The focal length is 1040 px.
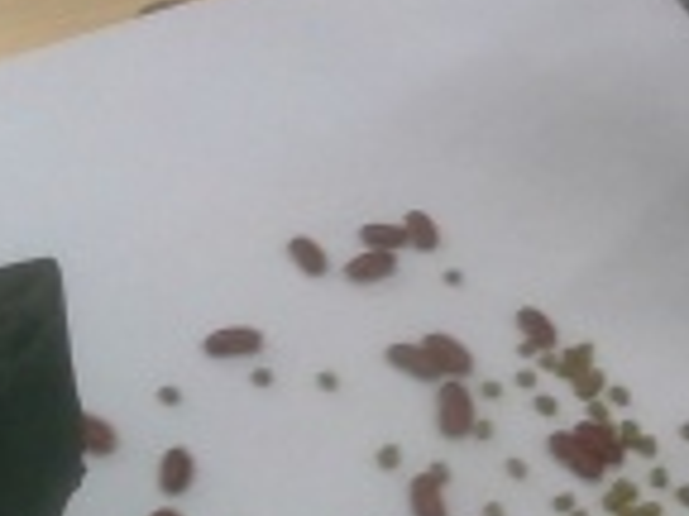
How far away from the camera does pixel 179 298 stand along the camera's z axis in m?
0.30

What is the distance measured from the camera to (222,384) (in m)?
0.28

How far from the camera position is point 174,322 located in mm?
296

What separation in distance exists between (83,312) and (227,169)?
82 millimetres

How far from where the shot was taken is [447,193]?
0.35 metres

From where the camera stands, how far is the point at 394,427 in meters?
0.27

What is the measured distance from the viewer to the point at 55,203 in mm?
336

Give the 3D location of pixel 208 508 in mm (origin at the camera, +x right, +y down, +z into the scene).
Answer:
(-31, 58, 246)

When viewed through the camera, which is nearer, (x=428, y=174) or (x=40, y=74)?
(x=428, y=174)

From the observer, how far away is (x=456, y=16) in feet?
1.50

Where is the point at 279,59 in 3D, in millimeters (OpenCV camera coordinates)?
(-25, -79, 417)

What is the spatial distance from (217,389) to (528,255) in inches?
4.34

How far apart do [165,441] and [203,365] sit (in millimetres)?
28

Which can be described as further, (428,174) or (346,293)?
(428,174)

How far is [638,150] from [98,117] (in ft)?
0.65

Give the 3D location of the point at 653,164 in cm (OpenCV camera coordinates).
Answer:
(11.3, -3.4, 37.2)

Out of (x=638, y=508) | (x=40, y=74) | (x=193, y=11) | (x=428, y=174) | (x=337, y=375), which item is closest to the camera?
(x=638, y=508)

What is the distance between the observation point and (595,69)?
16.81 inches

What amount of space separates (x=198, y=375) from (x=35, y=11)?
0.870 feet

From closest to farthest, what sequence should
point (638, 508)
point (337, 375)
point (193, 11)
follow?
1. point (638, 508)
2. point (337, 375)
3. point (193, 11)

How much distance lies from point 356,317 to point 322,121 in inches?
4.22

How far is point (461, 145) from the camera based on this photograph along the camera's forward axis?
1.230ft

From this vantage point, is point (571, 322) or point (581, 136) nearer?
point (571, 322)
